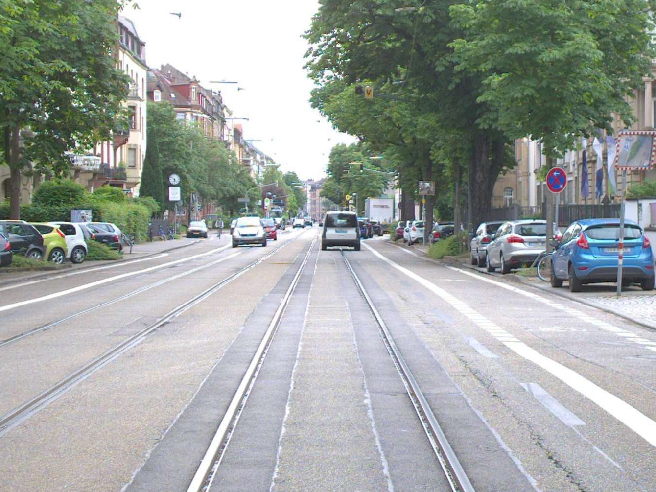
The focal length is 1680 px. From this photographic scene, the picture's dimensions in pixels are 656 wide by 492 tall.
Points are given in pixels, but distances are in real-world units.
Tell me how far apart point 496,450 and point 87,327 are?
12313 mm

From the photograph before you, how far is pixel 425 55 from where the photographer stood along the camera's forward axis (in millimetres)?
62176

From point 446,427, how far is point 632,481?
7.88 feet

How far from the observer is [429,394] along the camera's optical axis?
14161 millimetres

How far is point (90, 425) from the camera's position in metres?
12.0

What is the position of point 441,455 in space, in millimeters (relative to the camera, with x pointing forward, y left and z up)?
(10572, -718, -1314)

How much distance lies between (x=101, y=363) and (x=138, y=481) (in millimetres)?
7648

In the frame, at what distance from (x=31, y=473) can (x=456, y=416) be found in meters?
3.86

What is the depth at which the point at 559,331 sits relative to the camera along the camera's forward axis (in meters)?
22.4

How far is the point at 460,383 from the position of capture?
15016mm

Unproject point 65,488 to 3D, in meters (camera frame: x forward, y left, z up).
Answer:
(9.36, 1.46, -1.34)

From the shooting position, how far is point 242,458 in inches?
414

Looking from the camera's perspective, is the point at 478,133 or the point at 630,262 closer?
the point at 630,262

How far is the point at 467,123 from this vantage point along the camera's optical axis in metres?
61.4

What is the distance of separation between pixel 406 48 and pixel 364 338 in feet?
141

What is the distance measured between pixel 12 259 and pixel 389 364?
1054 inches

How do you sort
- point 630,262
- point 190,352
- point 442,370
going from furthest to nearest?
point 630,262, point 190,352, point 442,370

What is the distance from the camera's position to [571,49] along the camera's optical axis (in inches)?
1586

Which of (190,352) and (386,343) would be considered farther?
(386,343)

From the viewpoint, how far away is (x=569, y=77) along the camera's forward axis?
132 feet

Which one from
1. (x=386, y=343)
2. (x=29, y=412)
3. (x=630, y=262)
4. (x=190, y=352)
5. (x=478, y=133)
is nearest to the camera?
(x=29, y=412)

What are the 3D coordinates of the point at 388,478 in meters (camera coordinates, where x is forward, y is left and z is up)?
(9.70, -0.35, -1.33)

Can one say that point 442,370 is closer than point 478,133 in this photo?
Yes
